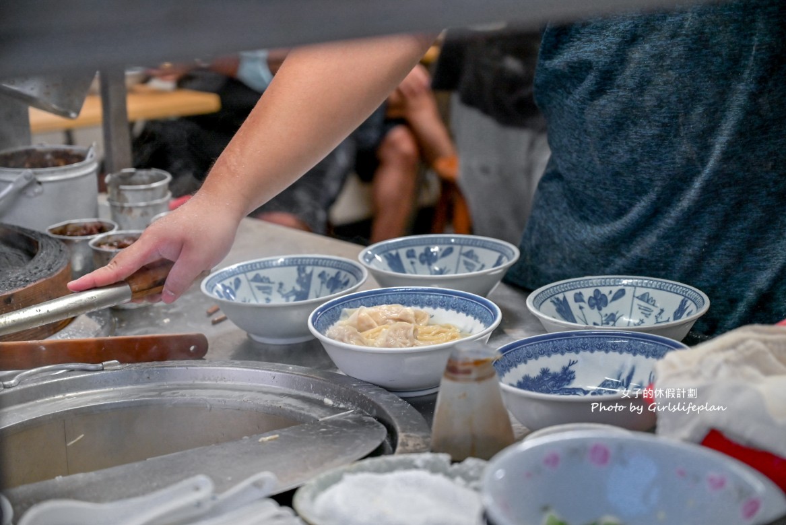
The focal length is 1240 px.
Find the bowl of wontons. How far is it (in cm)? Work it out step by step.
Location: (401, 334)
Edges: (319, 340), (498, 323)
Apparent size = √((498 - 319)² + (340 - 323)²) = 180 px
Real size ≈ 17.0 cm
Distance = focal length · real size / apparent size = 1240 · 17.0 / 180 = 117.1 cm
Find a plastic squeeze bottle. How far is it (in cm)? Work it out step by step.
Location: (471, 407)
Edges: (469, 455), (471, 343)
Apparent size = √((471 - 469)² + (455 - 343)²) = 112 px
Real size ≈ 8.6 cm
Distance = focal length · real size / apparent size = 1240 · 8.6 / 112 = 95.2 cm
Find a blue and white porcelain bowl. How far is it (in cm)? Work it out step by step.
Location: (582, 377)
Edges: (500, 382), (685, 348)
Apparent size = √((685 - 500)² + (382 - 348)²) = 188 px
Real size ≈ 16.3 cm
Distance = focal length · real size / apparent size = 1240 · 16.3 / 188 = 107.5 cm
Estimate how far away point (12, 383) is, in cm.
111.6
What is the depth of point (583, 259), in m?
1.40
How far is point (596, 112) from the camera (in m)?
1.33
